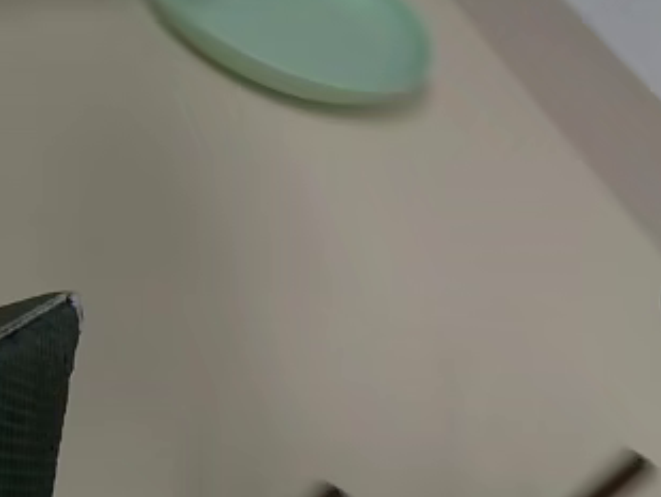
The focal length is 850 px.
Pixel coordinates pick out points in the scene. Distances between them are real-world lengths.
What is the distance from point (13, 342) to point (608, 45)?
70.8 cm

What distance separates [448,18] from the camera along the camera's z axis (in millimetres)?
635

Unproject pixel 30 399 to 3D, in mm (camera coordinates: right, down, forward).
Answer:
(-31, 15, 84)

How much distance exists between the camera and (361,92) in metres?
0.46

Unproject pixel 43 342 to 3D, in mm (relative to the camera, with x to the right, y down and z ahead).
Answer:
(-31, 10, 89)

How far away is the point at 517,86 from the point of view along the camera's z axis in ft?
1.97

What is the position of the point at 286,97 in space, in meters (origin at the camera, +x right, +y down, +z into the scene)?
(-0.024, -0.081, 0.452)

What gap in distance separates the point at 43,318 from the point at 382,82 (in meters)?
0.41

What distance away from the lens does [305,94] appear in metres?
0.44

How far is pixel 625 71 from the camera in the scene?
0.70 metres

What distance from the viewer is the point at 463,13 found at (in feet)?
2.15

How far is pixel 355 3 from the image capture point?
0.55m

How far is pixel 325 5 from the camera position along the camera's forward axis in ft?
1.76

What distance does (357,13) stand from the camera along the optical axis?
0.54m
